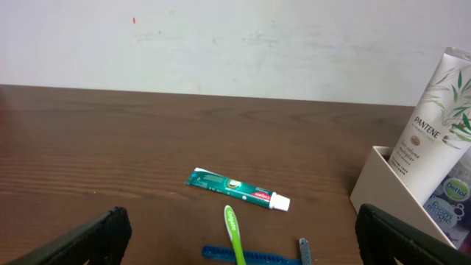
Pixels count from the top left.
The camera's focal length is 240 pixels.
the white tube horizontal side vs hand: Right.
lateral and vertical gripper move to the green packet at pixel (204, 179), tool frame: Left: 0.044 m and down: 0.133 m.
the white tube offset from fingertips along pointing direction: 0.126 m.
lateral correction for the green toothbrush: Left: 0.008 m.
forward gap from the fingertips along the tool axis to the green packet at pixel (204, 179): 0.201 m.
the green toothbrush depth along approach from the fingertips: 0.139 m.
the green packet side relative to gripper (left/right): Left.
